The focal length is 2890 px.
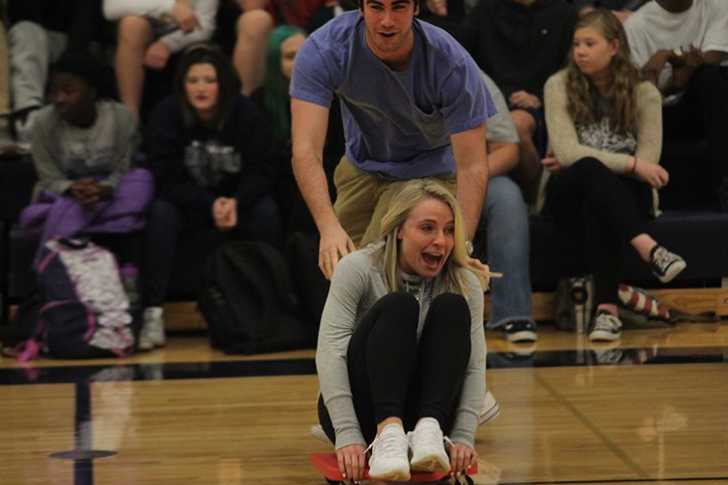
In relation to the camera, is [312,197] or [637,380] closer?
[312,197]

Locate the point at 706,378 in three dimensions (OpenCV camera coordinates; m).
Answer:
(1.17, 0.46, 9.86)

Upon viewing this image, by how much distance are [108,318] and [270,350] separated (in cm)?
64

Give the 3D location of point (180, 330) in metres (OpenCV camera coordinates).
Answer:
(-0.79, 0.38, 12.42)

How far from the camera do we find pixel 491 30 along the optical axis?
12991mm

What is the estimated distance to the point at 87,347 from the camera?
36.7ft

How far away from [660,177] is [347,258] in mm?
4906

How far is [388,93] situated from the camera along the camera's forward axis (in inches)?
305

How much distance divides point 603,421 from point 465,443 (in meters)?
1.74

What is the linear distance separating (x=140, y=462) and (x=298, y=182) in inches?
36.4

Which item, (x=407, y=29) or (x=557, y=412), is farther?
(x=557, y=412)

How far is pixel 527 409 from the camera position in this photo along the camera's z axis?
29.6 ft

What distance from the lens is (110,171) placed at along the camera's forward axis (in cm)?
1219

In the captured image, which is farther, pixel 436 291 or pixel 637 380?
pixel 637 380

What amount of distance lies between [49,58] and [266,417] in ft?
15.7

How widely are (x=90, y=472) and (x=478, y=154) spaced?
4.39 ft

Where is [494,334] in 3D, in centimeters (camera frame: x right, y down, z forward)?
(54, 38, 1189)

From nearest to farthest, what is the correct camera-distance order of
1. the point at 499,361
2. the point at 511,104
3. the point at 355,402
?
the point at 355,402 < the point at 499,361 < the point at 511,104

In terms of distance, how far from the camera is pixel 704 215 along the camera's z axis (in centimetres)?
1250

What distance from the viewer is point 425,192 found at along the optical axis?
23.3 ft

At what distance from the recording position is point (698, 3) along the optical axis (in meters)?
13.2

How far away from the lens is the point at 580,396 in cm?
941

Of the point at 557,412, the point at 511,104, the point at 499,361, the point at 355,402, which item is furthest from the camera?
the point at 511,104
